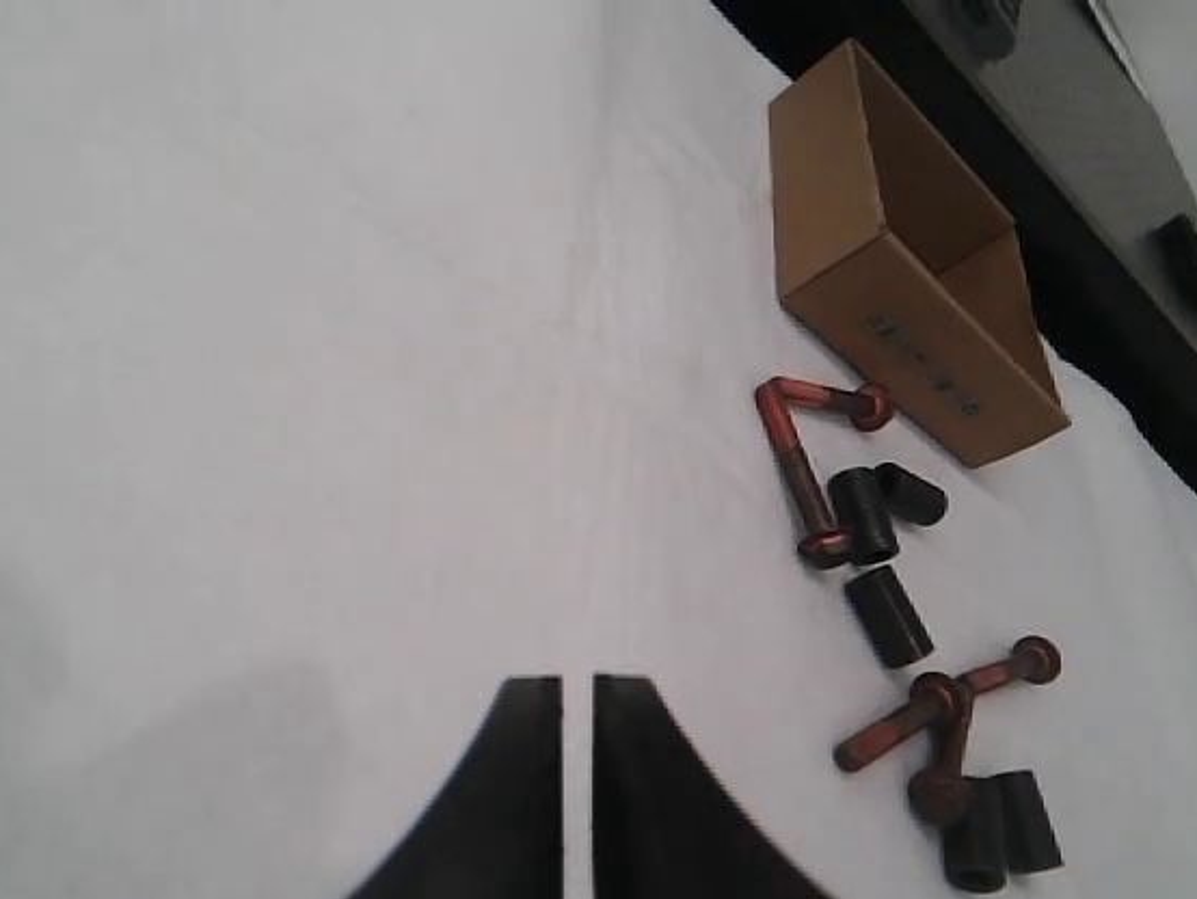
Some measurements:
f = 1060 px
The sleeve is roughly 19mm across.
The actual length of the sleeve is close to 35mm.
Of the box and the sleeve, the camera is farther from the box.
